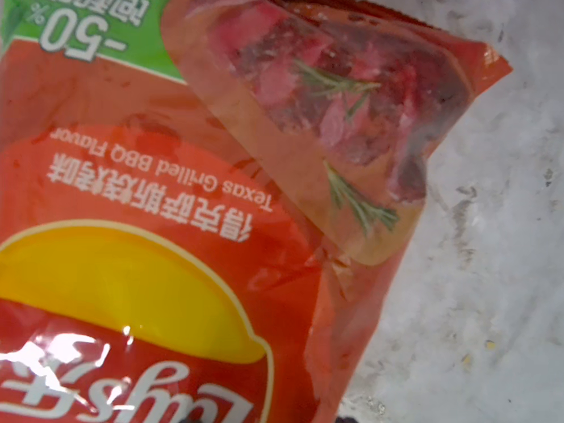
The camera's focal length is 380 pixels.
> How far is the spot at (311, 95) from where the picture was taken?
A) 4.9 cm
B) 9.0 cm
B)
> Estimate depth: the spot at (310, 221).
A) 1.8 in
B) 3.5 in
B)
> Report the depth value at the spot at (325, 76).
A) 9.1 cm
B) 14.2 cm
A)
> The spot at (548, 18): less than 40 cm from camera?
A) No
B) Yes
B)
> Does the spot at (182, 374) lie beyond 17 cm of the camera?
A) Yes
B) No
B)
